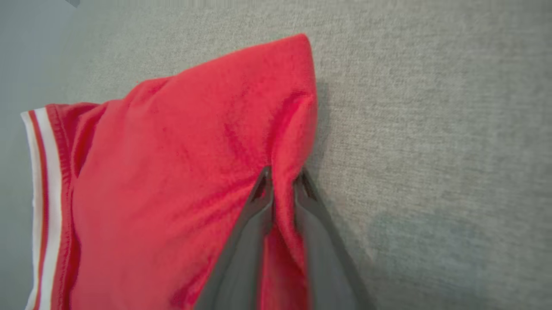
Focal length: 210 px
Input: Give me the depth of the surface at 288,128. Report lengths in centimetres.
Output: approximately 9.5 centimetres
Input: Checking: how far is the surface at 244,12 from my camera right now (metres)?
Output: approximately 0.152 metres
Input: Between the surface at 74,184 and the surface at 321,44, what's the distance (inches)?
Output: approximately 7.6 inches
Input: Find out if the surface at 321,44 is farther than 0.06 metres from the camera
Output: yes
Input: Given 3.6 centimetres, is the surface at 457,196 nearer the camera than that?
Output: no
